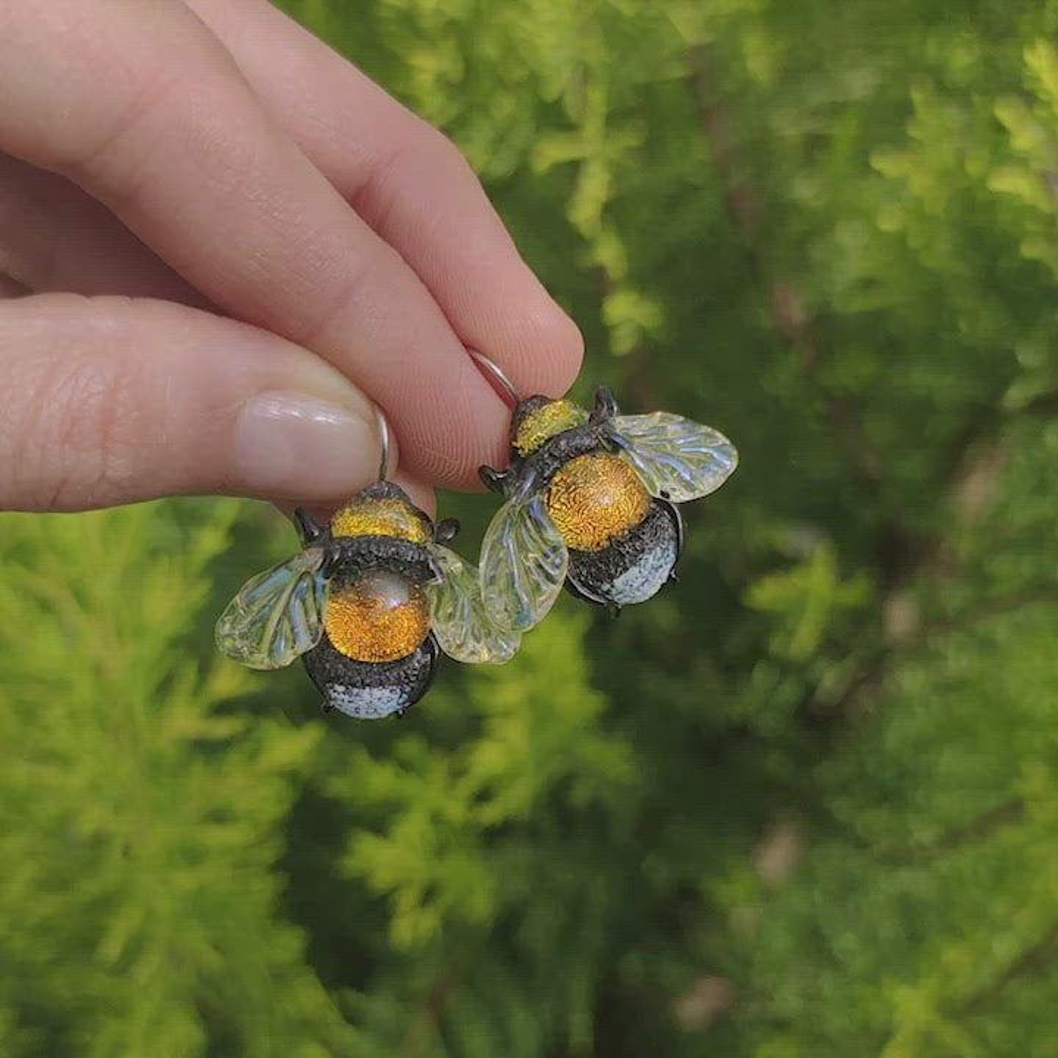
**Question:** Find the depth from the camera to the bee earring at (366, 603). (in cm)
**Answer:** 15.5cm

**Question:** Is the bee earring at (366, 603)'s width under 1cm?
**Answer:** Nope

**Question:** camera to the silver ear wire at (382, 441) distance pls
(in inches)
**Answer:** 6.8in

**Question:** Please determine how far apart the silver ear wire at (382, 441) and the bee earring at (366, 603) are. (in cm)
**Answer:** 2.4cm

